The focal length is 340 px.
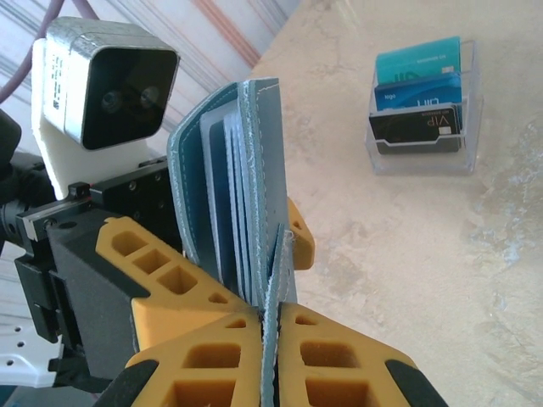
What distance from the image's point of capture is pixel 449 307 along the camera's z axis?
0.992ft

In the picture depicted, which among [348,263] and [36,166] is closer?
[36,166]

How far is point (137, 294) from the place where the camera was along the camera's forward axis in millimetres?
100

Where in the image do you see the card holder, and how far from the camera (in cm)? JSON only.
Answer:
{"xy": [254, 144], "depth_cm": 8.5}

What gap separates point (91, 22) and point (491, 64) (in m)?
0.416

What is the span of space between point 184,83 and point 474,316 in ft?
2.021

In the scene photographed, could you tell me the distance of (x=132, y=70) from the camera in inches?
4.86

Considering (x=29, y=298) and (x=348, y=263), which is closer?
(x=29, y=298)

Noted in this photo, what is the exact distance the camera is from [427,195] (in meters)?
0.358

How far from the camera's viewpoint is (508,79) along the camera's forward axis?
356mm

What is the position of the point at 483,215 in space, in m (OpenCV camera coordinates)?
(0.205, 0.014, 0.317)

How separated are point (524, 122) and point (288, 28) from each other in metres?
0.475

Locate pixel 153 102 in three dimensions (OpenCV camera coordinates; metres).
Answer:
(-0.049, -0.042, 0.140)

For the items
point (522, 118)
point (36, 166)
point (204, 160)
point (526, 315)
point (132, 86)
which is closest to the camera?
point (204, 160)

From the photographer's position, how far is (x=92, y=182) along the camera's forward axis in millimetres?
154

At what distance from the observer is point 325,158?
1.518 ft

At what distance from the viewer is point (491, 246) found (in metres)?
0.303

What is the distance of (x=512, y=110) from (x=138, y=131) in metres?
0.371
